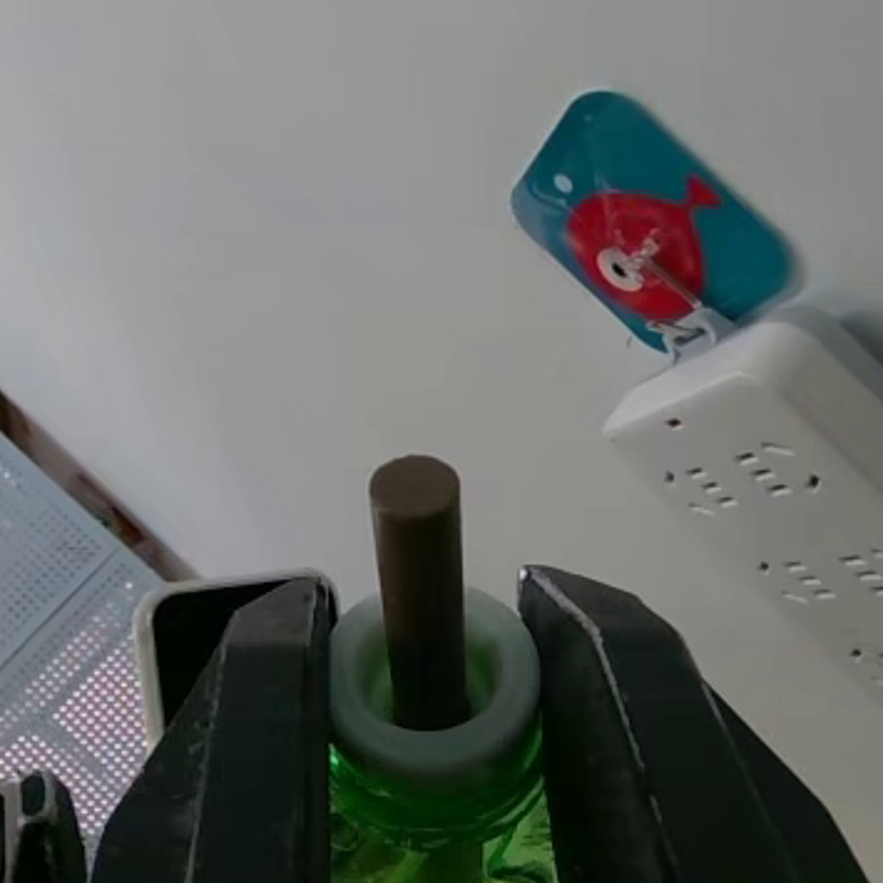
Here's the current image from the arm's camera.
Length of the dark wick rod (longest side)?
Somewhere around 2.5 centimeters.
